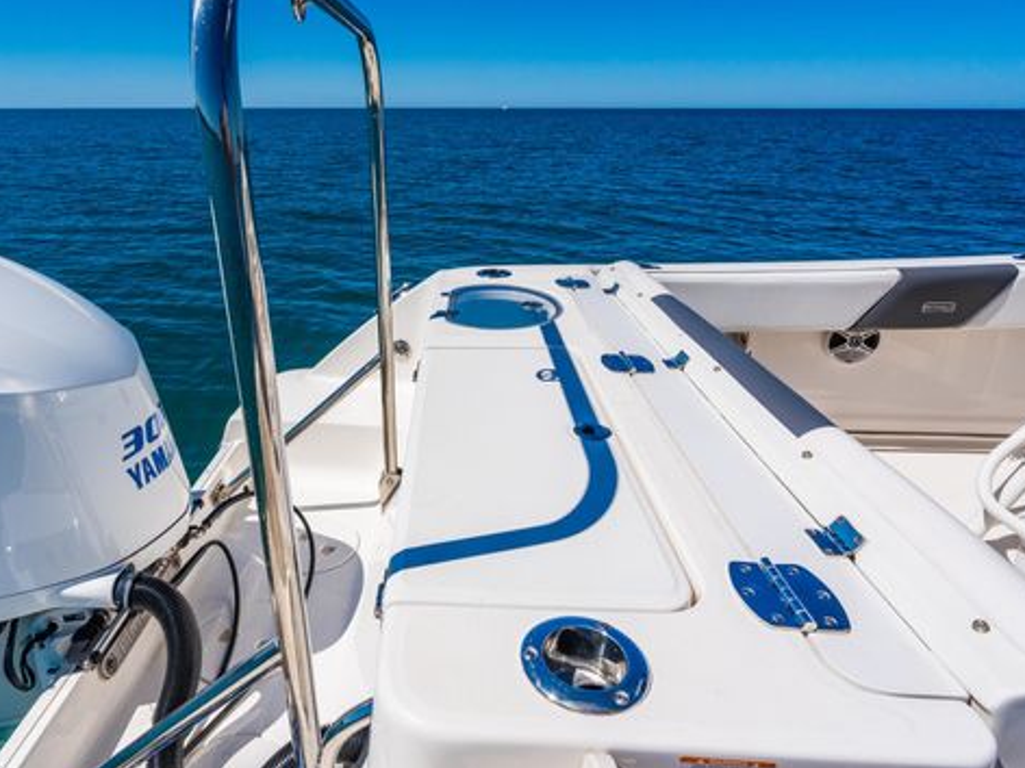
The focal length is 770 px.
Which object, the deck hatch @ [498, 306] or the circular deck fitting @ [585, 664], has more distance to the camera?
The deck hatch is the farther one.
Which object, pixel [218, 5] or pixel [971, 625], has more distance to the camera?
Pixel [971, 625] is the farther one.
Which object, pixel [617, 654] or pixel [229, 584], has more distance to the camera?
Pixel [229, 584] is the farther one.
